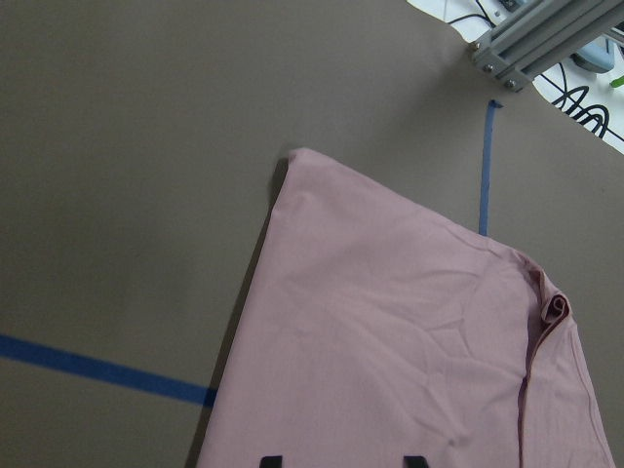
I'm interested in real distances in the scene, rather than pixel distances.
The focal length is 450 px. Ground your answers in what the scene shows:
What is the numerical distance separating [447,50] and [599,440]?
0.384m

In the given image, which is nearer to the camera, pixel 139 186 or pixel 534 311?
pixel 139 186

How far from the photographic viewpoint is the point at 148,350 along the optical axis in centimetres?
24.3

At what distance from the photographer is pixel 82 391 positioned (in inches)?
8.79

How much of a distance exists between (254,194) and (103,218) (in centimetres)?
9.4

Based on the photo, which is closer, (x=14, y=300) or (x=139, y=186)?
(x=14, y=300)

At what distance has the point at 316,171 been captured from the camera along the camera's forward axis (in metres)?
0.329

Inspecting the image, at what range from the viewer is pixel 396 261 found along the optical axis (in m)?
0.341

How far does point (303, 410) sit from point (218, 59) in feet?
0.795

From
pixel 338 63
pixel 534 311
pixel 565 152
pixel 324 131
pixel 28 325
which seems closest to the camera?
pixel 28 325

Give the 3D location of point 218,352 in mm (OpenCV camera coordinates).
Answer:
(-54, 66, 260)

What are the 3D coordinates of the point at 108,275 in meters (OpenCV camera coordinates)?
(-0.110, 0.021, 0.245)

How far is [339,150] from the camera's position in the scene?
1.142 feet

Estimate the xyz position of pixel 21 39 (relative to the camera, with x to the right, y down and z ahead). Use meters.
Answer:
(-0.168, -0.114, 0.260)

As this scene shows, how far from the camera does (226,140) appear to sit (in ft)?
0.998

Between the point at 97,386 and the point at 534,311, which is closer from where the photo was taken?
the point at 97,386

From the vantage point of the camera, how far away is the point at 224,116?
30.9cm

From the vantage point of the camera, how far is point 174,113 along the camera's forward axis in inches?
11.49

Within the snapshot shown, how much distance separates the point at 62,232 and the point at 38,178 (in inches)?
1.27

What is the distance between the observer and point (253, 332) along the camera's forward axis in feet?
0.879

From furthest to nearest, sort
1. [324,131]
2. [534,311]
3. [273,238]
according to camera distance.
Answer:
[534,311], [324,131], [273,238]

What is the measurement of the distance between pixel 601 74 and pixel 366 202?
2.480ft

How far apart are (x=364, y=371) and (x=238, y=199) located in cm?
14.1
